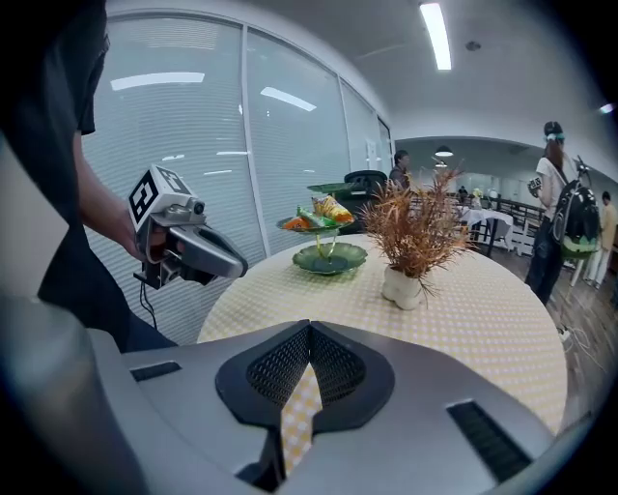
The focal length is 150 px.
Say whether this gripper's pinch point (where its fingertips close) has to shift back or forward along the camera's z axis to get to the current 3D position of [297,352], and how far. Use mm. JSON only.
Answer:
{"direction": "back", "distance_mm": 20}

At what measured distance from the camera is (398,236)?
213 mm

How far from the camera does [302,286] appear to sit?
0.410 meters

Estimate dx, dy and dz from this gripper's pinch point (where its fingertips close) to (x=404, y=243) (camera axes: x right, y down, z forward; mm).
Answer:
(156, -62, 101)

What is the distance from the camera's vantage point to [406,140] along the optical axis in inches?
97.00

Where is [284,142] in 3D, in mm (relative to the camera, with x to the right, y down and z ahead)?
(-167, -691, 820)

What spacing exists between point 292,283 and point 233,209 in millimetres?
538

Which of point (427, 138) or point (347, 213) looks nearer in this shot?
point (347, 213)

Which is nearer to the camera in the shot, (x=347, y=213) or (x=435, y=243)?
(x=435, y=243)

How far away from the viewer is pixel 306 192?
3.390ft

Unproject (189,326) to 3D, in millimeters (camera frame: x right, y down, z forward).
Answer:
(-641, 413, 590)

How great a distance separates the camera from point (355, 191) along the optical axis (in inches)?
32.26

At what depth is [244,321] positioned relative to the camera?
0.977 ft

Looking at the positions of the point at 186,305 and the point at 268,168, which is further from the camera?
the point at 268,168

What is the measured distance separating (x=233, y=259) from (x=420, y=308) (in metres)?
0.366

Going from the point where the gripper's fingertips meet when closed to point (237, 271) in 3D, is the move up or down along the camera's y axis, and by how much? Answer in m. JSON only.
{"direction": "up", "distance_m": 0.026}

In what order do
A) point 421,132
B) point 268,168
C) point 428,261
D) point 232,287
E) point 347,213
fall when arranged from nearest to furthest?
point 428,261 < point 347,213 < point 232,287 < point 268,168 < point 421,132

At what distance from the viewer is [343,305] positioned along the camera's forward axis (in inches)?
12.57

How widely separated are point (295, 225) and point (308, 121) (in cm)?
110.0

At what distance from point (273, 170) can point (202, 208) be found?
0.748 m

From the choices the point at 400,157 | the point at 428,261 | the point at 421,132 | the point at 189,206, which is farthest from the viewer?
the point at 421,132

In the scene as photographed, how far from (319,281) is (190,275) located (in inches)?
12.67

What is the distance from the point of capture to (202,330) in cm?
26.8

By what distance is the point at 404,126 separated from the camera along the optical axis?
224.6 centimetres

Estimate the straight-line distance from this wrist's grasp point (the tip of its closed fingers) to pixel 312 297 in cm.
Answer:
26.4

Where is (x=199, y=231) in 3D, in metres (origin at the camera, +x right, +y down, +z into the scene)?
(-0.160, -0.025, 0.180)

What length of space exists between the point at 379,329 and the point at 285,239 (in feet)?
2.663
